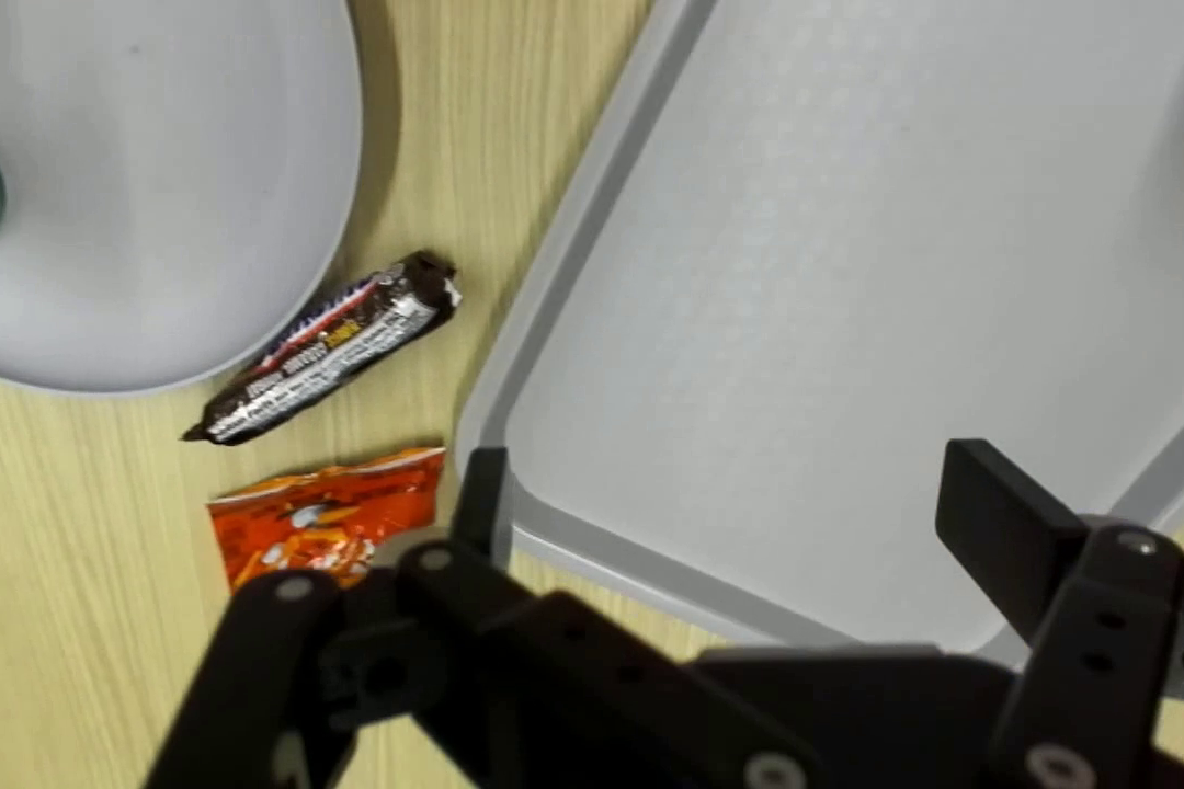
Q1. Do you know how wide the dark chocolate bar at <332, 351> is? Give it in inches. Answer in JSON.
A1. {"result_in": 1.4}

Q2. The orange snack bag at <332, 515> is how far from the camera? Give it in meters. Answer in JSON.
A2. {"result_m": 0.354}

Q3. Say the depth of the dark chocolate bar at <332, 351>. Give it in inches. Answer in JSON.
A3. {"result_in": 13.1}

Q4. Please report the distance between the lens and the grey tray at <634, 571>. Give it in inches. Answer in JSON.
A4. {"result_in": 15.0}

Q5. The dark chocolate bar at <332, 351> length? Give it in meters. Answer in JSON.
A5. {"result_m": 0.139}

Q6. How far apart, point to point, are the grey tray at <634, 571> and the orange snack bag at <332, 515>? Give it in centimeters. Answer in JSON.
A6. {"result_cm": 14.1}

